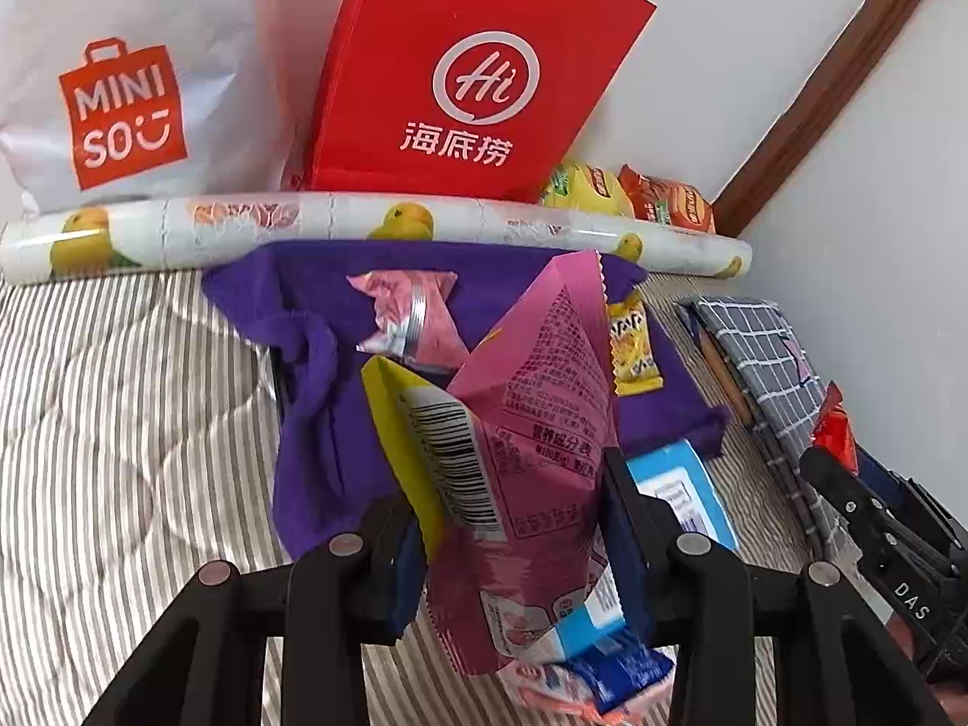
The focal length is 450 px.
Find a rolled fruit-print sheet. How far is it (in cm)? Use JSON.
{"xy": [350, 231], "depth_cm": 30.3}
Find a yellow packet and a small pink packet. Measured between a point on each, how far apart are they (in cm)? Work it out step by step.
Yellow packet: pixel (632, 352), depth ≈ 36.3 cm
Small pink packet: pixel (409, 319), depth ≈ 27.4 cm
Difference across the image ≈ 16.3 cm
Depth difference = 36.3 − 27.4 = 8.9 cm
Distance = √(difference across the image² + depth difference²) = √(16.3² + 8.9²) = 18.6 cm
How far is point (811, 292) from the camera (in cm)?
65.2
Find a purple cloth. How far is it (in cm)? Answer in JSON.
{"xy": [321, 363], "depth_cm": 24.3}
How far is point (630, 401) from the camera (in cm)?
37.5
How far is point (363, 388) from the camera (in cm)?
27.4
